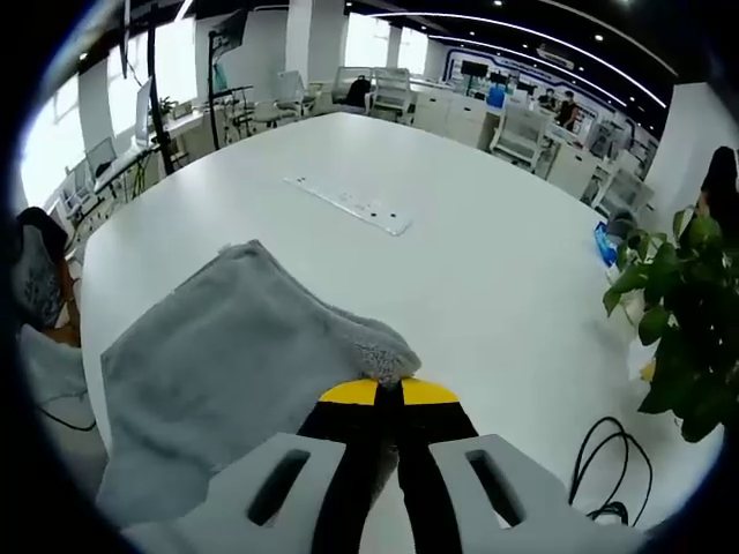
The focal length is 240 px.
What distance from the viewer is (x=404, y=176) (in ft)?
1.708

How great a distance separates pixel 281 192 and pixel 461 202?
1.190ft

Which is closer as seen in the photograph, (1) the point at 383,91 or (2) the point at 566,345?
(2) the point at 566,345

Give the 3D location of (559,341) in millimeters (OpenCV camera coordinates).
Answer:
(244, 98, 263)

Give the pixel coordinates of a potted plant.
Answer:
[674,334]

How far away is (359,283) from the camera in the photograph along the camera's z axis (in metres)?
0.306

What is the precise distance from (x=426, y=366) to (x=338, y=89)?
313.9 cm

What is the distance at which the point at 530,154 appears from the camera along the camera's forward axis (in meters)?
1.810

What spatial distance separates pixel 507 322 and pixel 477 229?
0.624 ft

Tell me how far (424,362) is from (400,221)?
0.241m

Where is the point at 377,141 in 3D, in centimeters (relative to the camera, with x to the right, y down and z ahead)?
(-1.6, -39.7, 68.4)

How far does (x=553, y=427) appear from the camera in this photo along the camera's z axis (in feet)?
0.599

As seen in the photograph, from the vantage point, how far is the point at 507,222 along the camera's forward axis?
440mm

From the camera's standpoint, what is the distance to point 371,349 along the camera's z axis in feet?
0.392

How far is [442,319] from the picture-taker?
28.0 centimetres

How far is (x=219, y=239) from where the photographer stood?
1.112 ft

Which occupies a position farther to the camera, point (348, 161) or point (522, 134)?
point (522, 134)

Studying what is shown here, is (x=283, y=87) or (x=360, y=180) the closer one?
(x=360, y=180)
